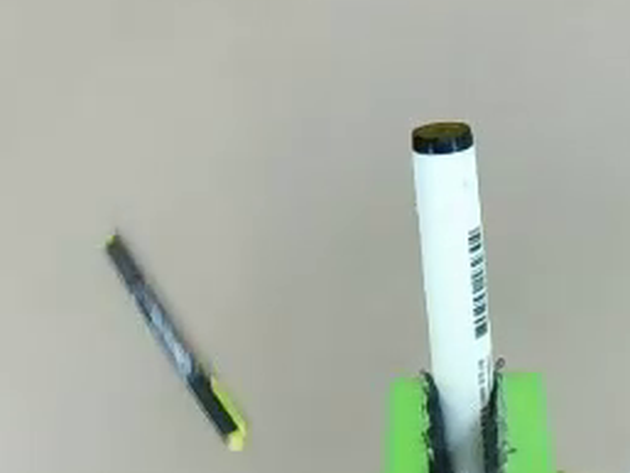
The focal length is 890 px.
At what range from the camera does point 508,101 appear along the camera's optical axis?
43.8cm

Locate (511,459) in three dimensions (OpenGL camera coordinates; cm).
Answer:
(2.8, -3.3, -12.5)

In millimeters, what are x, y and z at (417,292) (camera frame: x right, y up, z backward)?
(54, -30, -464)

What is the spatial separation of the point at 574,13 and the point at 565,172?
82 millimetres

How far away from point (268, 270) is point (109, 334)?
0.101 metres

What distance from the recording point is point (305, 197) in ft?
1.515

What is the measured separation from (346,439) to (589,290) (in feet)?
0.511

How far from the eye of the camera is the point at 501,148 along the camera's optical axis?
0.443 meters

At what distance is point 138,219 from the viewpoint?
0.477 meters

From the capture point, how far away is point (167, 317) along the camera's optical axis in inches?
19.11

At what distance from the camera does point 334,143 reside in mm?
454

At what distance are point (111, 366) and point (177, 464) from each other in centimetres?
6.8

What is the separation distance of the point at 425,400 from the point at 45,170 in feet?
1.259

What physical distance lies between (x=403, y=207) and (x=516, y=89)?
0.274 feet

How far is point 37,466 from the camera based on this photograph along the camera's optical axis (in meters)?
0.516

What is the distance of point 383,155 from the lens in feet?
1.483

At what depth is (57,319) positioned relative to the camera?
1.624ft

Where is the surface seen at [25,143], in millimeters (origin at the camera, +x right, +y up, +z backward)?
(-162, 50, -477)
